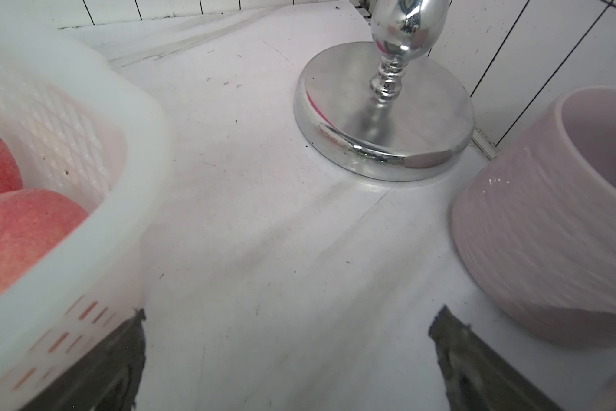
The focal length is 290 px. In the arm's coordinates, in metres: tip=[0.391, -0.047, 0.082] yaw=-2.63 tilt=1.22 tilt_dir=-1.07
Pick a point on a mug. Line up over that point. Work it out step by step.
Mug: at (586, 222)
Spot straight below the gripper: (282, 375)
Error right in the picture ≈ 0.115 m
Error up in the picture ≈ 0.036 m
Picture right, in the arm's axes = (cos(yaw), sin(yaw)) = (cos(-2.63), sin(-2.63)) = (-0.872, -0.490)
Picture up, in the arm's axes = (-sin(yaw), cos(yaw)) = (0.490, -0.872)
Move = error right × picture right + error up × picture up = 0.115 × (-0.872, -0.490) + 0.036 × (0.490, -0.872) = (-0.083, -0.088) m
New position = tip + move = (0.391, -0.047) + (-0.083, -0.088) = (0.308, -0.135) m
Length of the move = √((-0.083)² + (-0.088)²) = 0.121 m
Lined up already (within 0.02 m)? 0.121 ≥ 0.02, so no
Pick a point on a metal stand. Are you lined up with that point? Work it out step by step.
Metal stand: at (384, 129)
Spot straight below the gripper: (282, 375)
Error right in the picture ≈ 0.074 m
Error up in the picture ≈ 0.146 m
Picture right, in the arm's axes = (cos(yaw), sin(yaw)) = (cos(-2.63), sin(-2.63)) = (-0.872, -0.490)
Picture up, in the arm's axes = (-sin(yaw), cos(yaw)) = (0.490, -0.872)
Move = error right × picture right + error up × picture up = 0.074 × (-0.872, -0.490) + 0.146 × (0.490, -0.872) = (0.007, -0.164) m
New position = tip + move = (0.391, -0.047) + (0.007, -0.164) = (0.398, -0.211) m
Length of the move = √(0.007² + (-0.164)²) = 0.164 m
Lined up (within 0.02 m)? 0.164 ≥ 0.02, so no
